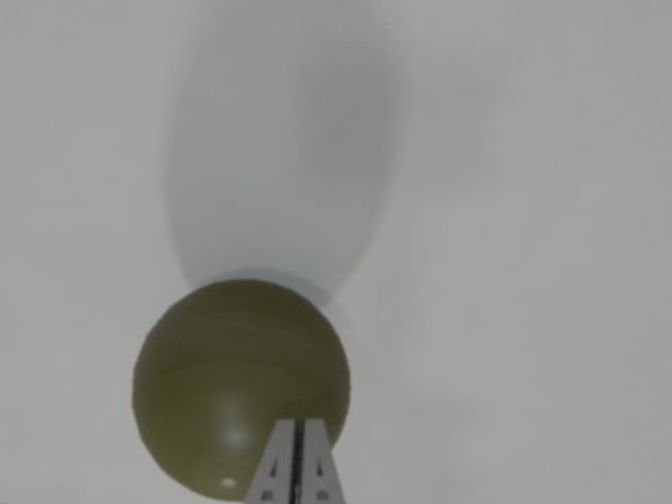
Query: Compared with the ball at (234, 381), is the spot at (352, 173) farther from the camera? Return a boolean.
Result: True
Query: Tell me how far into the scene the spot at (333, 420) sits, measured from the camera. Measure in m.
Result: 0.158
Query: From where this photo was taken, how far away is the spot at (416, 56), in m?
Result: 0.152
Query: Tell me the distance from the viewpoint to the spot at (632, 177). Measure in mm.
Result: 174
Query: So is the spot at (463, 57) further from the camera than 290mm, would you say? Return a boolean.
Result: False
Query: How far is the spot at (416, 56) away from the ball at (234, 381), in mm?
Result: 97
